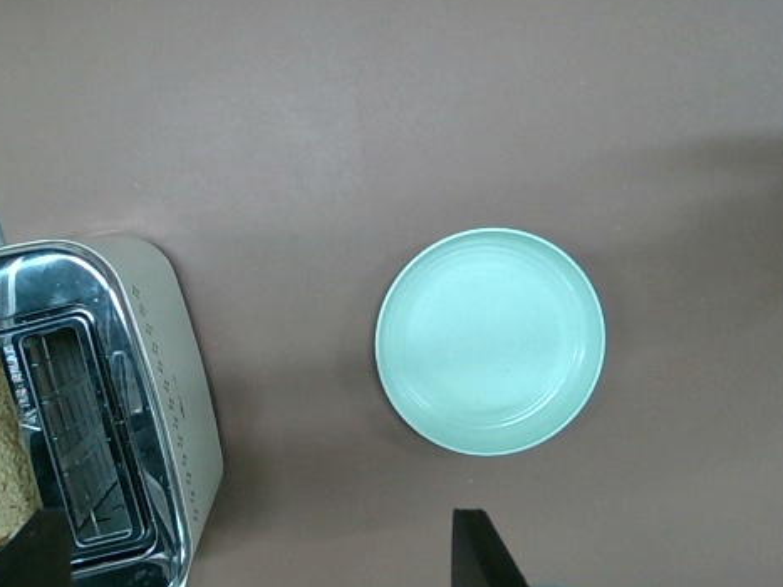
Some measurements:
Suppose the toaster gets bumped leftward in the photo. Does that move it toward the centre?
No.
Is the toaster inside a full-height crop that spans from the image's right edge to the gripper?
No.
